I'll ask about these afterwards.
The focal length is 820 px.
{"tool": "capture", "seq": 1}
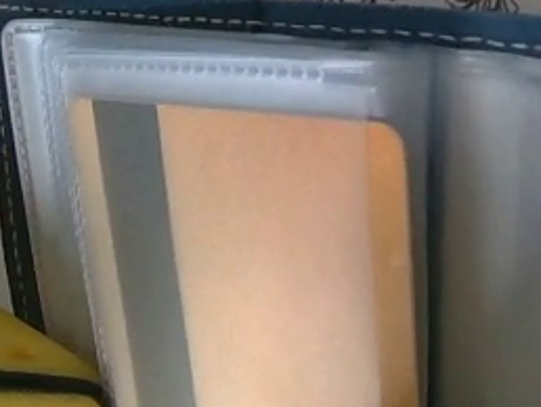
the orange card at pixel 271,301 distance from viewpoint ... 3.9 inches
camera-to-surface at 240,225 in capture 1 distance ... 3.9 inches
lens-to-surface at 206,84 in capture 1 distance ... 3.7 inches
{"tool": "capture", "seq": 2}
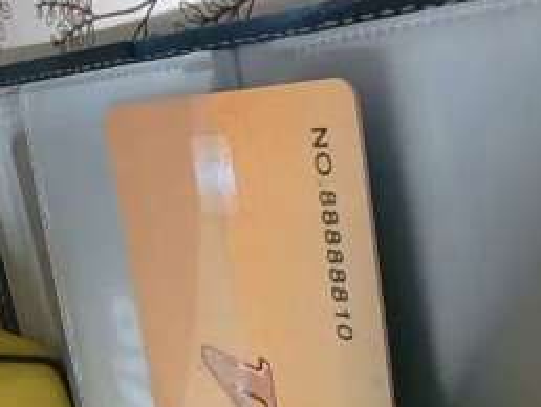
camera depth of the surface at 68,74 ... 5.6 inches
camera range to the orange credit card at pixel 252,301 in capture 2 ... 4.1 inches
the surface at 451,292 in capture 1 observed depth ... 3.5 inches
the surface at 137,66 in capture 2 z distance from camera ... 4.9 inches
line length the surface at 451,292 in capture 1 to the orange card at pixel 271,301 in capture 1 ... 0.9 inches
